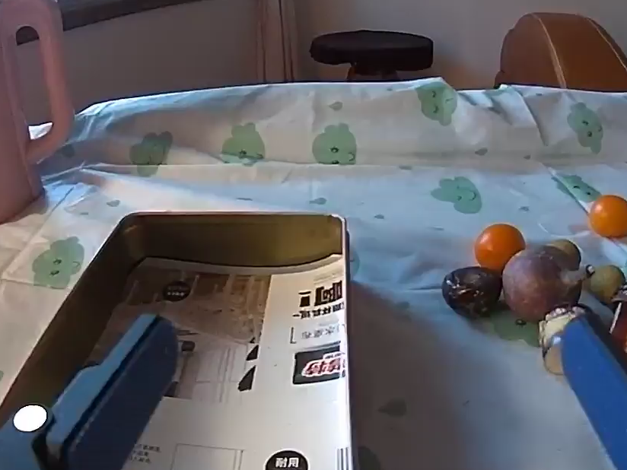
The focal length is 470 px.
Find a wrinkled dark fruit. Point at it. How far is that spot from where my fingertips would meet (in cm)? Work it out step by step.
Where the fingertips would meet: at (366, 307), depth ≈ 13.1 cm
Wrinkled dark fruit: at (471, 291), depth ≈ 26.0 cm
Forward = object depth - fingertip depth = 26.0 - 13.1 = 12.9 cm
Right of the fingertips ≈ 6.0 cm
Down from the fingertips ≈ 2.6 cm
Straight-line distance = √(forward² + right² + down²) = √(12.9² + 6.0² + 2.6²) = 14.5 cm
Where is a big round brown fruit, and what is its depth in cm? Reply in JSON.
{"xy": [539, 281], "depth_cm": 24.3}
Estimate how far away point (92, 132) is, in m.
0.437
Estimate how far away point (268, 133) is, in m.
0.458
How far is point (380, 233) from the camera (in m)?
0.342
